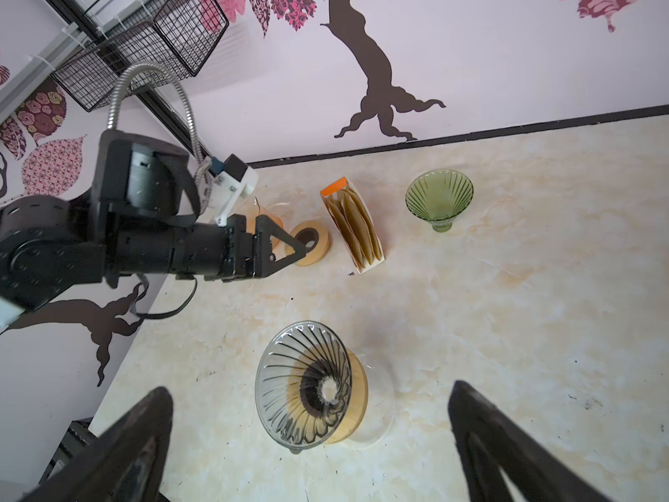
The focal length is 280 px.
Q: how far is pixel (132,28) from pixel (383,107) in real life
(Unit: m) Answer in JSON.
A: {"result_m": 0.535}
Q: what depth is pixel (114,408) at
(Unit: m) Answer in JSON.
A: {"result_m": 0.591}
Q: What depth would a depth sensor at the camera report for pixel (323,350) (m)? Answer in JSON.
A: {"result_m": 0.321}
Q: How far back from the lens is pixel (507,460) (m)? Answer in JSON.
A: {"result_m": 0.075}
Q: What's the range from the camera to pixel (383,107) (m)? Answer in JSON.
A: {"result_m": 0.617}
Q: Quick check: how far is pixel (323,350) from pixel (619,141) (m)? Answer in JSON.
A: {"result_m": 0.543}
Q: Please give distance of pixel (69,395) from pixel (114,408). (Unit: m) Answer in JSON.
A: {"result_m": 0.136}
Q: Could you estimate how far pixel (619,141) is from the camera (m)? Answer in JSON.
A: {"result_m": 0.469}
